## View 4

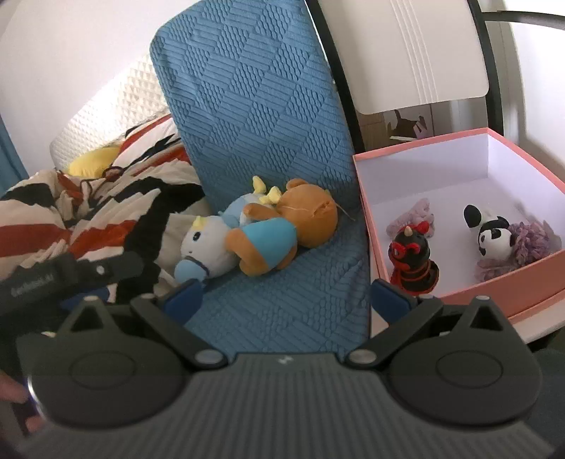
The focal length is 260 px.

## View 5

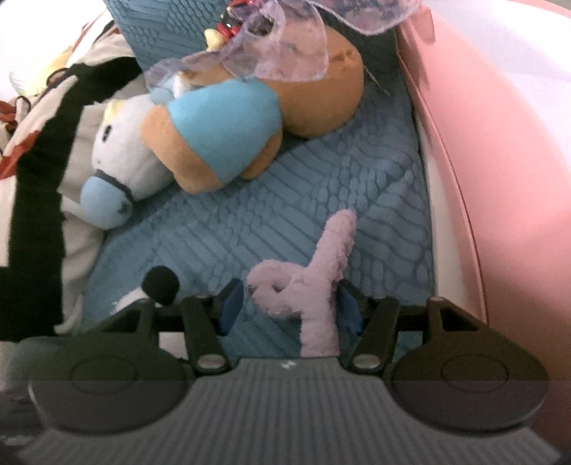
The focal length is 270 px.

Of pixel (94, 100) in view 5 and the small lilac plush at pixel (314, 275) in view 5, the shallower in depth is the small lilac plush at pixel (314, 275) in view 5.
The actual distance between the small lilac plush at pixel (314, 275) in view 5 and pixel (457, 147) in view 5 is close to 11.4 cm.
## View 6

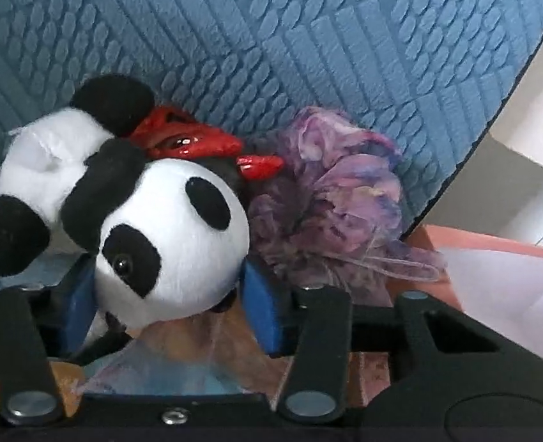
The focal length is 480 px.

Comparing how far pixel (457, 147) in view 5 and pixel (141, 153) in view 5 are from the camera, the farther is pixel (141, 153) in view 5.
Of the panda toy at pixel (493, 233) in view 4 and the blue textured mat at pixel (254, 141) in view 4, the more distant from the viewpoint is the blue textured mat.
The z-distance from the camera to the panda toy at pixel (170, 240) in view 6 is 14.9 cm.
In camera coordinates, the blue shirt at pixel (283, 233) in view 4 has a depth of 42.9 cm.
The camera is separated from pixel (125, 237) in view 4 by 43.6 cm.
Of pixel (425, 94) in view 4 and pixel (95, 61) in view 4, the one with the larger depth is pixel (95, 61) in view 4.
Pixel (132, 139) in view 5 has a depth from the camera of 21.8 cm.
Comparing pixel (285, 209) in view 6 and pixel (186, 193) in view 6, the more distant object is pixel (285, 209) in view 6.
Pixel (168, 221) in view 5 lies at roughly 25.1 cm from the camera.
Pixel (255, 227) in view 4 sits 42.6 cm from the camera.
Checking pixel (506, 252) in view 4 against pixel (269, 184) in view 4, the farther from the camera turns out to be pixel (269, 184) in view 4.
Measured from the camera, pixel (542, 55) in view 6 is 30.1 cm away.
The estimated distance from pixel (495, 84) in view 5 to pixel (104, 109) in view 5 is 40.4 cm.
